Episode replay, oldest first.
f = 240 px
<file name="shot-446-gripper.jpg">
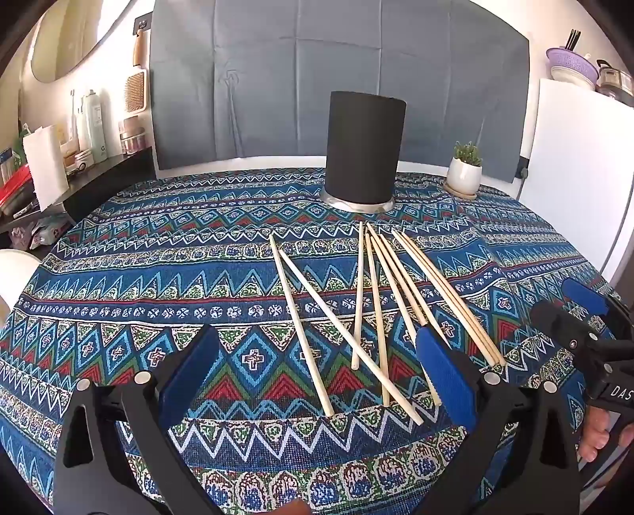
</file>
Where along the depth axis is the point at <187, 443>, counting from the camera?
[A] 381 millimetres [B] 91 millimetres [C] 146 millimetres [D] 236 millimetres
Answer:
[B]
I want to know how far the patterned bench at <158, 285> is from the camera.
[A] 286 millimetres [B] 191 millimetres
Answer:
[B]
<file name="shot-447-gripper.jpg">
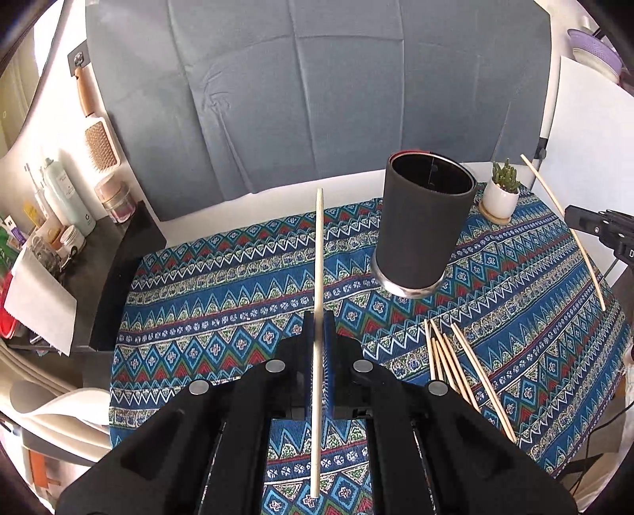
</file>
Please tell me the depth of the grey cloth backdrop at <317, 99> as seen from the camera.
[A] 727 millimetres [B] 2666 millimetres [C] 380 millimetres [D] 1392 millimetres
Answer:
[C]
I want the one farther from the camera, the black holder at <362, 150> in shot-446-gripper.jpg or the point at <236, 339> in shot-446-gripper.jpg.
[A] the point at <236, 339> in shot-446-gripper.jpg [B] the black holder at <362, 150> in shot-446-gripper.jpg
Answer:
[B]
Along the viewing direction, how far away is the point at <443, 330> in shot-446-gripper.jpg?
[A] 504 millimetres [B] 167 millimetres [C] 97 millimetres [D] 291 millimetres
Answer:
[B]
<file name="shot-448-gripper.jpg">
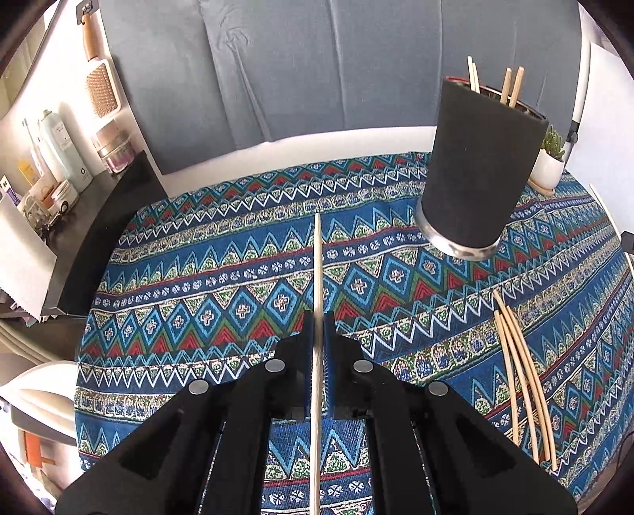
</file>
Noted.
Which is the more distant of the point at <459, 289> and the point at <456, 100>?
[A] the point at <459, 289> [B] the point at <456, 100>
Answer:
[A]
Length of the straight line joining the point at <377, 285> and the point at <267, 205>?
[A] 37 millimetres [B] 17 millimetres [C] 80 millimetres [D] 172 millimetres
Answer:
[D]
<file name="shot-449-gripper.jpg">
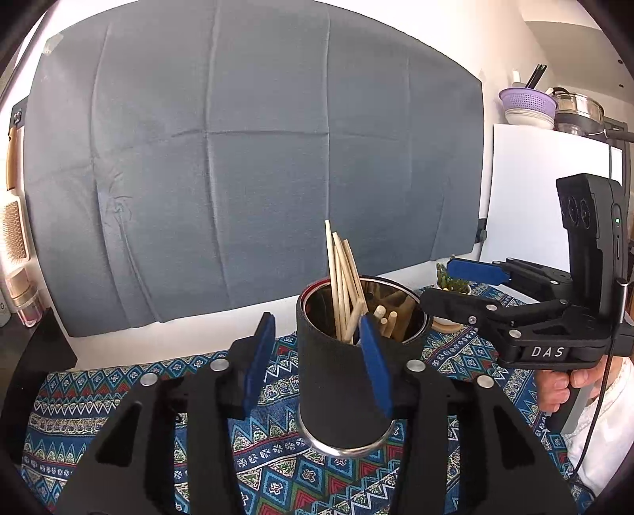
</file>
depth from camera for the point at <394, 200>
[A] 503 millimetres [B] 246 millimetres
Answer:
[A]
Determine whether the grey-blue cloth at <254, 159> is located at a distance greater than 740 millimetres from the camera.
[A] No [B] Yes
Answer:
[A]
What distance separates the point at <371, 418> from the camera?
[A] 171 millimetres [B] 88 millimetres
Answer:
[A]
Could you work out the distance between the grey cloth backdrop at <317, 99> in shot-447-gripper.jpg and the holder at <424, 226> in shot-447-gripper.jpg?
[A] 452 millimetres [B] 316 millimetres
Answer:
[B]
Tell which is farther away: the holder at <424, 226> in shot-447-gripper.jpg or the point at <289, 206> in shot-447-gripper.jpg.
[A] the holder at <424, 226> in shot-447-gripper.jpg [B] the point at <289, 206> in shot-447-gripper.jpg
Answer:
[B]
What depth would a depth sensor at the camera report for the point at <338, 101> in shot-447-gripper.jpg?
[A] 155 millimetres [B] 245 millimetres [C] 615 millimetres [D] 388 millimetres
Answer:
[D]
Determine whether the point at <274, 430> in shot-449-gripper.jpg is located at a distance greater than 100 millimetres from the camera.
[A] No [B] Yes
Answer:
[B]
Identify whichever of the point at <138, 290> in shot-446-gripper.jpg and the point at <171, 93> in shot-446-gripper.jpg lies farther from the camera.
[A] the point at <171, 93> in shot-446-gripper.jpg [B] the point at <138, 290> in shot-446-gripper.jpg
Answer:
[A]
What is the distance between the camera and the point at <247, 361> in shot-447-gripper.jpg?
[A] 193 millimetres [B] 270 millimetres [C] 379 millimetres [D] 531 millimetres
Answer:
[B]
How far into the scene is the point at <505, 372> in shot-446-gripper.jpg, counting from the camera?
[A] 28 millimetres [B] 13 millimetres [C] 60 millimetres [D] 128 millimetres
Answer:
[D]
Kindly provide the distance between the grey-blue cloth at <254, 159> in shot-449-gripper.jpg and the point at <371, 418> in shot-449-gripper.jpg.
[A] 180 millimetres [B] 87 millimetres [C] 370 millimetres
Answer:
[C]
